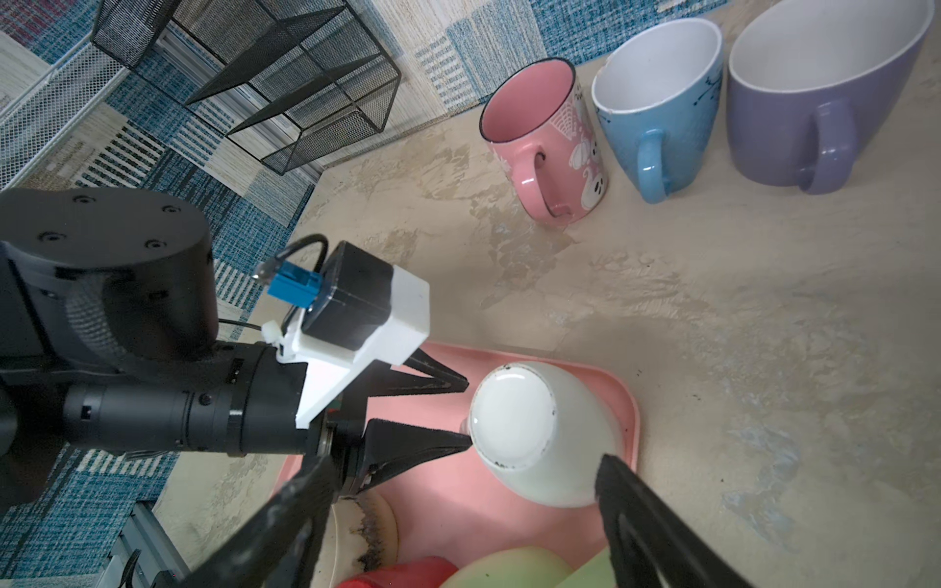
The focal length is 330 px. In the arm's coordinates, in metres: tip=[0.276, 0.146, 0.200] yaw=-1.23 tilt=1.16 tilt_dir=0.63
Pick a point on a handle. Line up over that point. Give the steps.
Handle: pixel (838, 143)
Going straight down, the gripper lands at: (583, 505)
Offset right in the image ≈ 0.175 m
Offset up in the image ≈ 0.151 m
Image right, in the arm's axes = (cos(yaw), sin(yaw)) = (cos(-1.23), sin(-1.23)) = (0.334, -0.942)
Image up, in the arm's axes = (-sin(yaw), cos(yaw)) = (0.942, 0.334)
Move = offset right · image right + offset up · image up = 0.175 · (0.334, -0.942) + 0.151 · (0.942, 0.334) = (0.201, -0.114) m
Goal = tip + move = (0.276, 0.146) + (0.201, -0.114) = (0.477, 0.032) m
Length of the move = √(0.201² + (-0.114)²) = 0.231 m
Lined up before moving (within 0.02 m)? 0.231 ≥ 0.02, so no
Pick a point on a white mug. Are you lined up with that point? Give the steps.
White mug: pixel (544, 431)
Going straight down, the gripper lands at: (583, 505)
Offset right in the image ≈ -0.001 m
Offset up in the image ≈ 0.027 m
Image right, in the arm's axes = (cos(yaw), sin(yaw)) = (cos(-1.23), sin(-1.23)) = (0.334, -0.942)
Image up, in the arm's axes = (-sin(yaw), cos(yaw)) = (0.942, 0.334)
Move = offset right · image right + offset up · image up = -0.001 · (0.334, -0.942) + 0.027 · (0.942, 0.334) = (0.025, 0.010) m
Goal = tip + move = (0.276, 0.146) + (0.025, 0.010) = (0.301, 0.156) m
Length of the move = √(0.025² + 0.010²) = 0.027 m
Lined up (within 0.02 m)? 0.027 ≥ 0.02, so no
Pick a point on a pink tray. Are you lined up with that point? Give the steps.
Pink tray: pixel (462, 519)
Going straight down, the gripper lands at: (583, 505)
Offset right in the image ≈ -0.117 m
Offset up in the image ≈ -0.003 m
Image right, in the arm's axes = (cos(yaw), sin(yaw)) = (cos(-1.23), sin(-1.23)) = (0.334, -0.942)
Image up, in the arm's axes = (-sin(yaw), cos(yaw)) = (0.942, 0.334)
Move = offset right · image right + offset up · image up = -0.117 · (0.334, -0.942) + (-0.003) · (0.942, 0.334) = (-0.042, 0.109) m
Goal = tip + move = (0.276, 0.146) + (-0.042, 0.109) = (0.234, 0.255) m
Length of the move = √((-0.042)² + 0.109²) = 0.117 m
Lined up (within 0.02 m)? 0.117 ≥ 0.02, so no
